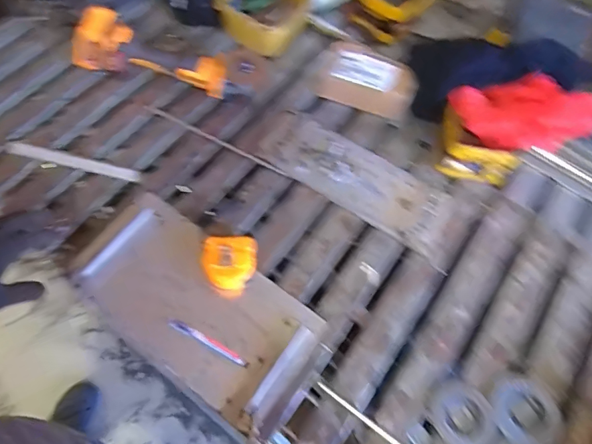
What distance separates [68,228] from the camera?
72.0cm

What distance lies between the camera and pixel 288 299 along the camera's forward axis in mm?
706

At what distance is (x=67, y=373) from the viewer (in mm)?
1405

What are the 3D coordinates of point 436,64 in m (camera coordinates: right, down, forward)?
(0.262, -0.299, 0.865)

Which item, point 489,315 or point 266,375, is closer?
point 266,375

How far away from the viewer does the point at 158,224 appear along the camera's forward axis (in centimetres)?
73.7

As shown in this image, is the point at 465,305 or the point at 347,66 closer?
the point at 465,305

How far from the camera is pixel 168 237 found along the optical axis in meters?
0.737

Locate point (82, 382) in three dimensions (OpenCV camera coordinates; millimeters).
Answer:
(-659, 492, 1339)

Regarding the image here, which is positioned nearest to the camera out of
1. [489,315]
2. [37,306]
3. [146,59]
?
[489,315]

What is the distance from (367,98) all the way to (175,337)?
1.898 ft

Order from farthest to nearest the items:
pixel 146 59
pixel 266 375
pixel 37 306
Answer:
pixel 37 306 > pixel 146 59 > pixel 266 375

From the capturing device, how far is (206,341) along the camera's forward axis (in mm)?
665

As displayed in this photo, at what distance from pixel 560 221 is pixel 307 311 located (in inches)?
19.36

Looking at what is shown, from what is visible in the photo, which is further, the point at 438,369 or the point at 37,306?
the point at 37,306

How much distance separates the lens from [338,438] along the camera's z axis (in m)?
0.639

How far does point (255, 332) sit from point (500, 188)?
0.523 m

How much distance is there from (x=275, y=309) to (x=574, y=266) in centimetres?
51.1

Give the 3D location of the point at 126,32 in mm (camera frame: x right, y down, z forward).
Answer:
(-314, -352, 787)

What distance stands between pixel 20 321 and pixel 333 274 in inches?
47.67

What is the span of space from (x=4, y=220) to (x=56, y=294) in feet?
3.123

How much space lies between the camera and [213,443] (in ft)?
4.436

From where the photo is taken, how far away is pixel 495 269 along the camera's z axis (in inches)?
31.39
